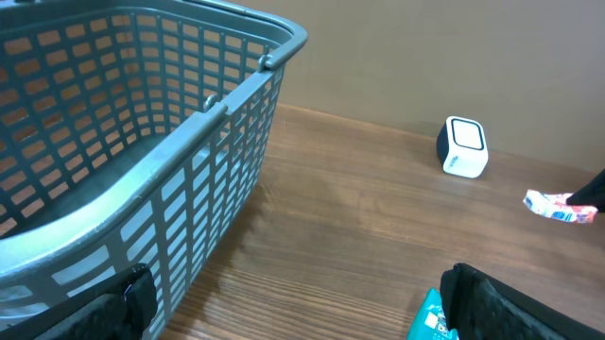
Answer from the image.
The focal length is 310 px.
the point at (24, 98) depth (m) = 0.342
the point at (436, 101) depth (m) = 0.752
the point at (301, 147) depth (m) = 0.675
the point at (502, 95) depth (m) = 0.721
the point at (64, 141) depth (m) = 0.401
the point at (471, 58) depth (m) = 0.678
